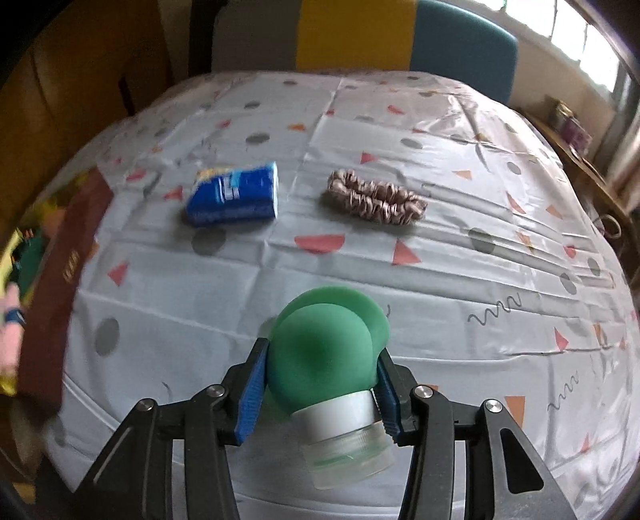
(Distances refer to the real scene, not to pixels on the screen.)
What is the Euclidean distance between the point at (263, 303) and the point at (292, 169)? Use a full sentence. The distance from the point at (263, 303) to the point at (292, 169) is 147 mm.
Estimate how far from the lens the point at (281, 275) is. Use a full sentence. Looking through the camera, the point at (281, 275) is about 171 mm away.
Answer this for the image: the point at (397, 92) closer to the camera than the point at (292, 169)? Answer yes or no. no
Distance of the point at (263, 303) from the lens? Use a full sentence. In camera coordinates, the point at (263, 303) has a depth of 160 mm.
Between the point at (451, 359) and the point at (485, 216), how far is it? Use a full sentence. From the point at (485, 216) to the point at (451, 359) it is 164 mm.
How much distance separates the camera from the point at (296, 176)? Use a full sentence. Relative to the camera, the point at (296, 176) sits at a depth of 227 mm.
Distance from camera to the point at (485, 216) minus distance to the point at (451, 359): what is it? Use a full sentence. The front-to-back separation from the point at (451, 359) back to the point at (485, 216) is 69 mm.
